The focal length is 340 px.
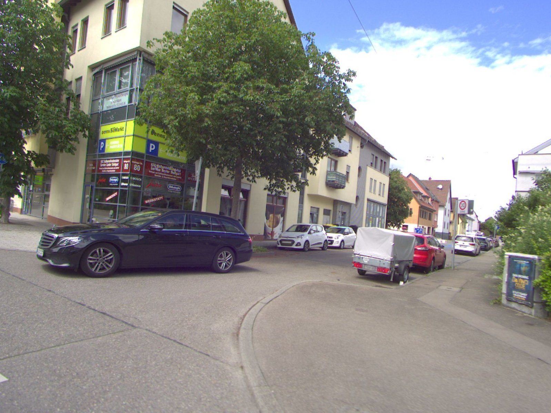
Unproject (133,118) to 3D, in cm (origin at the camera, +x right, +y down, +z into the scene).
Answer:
(-597, -357, 1454)

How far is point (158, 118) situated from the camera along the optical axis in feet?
36.0

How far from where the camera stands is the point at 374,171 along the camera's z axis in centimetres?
3921

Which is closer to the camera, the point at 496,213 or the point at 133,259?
the point at 133,259

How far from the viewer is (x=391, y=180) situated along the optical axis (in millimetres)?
46095

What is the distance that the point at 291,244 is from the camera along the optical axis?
17.7 meters

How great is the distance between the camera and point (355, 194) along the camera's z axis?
33919mm

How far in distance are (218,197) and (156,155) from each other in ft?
12.9

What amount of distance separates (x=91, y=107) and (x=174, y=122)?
9.18 meters

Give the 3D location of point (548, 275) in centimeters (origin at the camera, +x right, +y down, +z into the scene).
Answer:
(509, 124, 618)

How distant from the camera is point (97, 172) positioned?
16106 millimetres

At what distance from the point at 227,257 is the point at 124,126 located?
935 centimetres

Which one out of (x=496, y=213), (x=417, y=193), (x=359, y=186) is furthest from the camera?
(x=417, y=193)

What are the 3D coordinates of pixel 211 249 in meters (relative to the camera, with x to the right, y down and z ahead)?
(-1.54, 1.01, 8.23)

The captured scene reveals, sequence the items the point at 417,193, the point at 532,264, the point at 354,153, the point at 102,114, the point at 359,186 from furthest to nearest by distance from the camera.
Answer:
the point at 417,193, the point at 359,186, the point at 354,153, the point at 102,114, the point at 532,264

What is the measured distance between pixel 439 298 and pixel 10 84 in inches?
702

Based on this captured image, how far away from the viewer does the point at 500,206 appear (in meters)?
12.5

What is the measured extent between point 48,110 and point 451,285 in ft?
52.3

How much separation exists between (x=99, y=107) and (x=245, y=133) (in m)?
8.57

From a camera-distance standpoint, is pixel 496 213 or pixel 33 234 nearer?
pixel 496 213

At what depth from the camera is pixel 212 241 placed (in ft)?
27.2

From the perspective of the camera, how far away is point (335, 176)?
28.2m
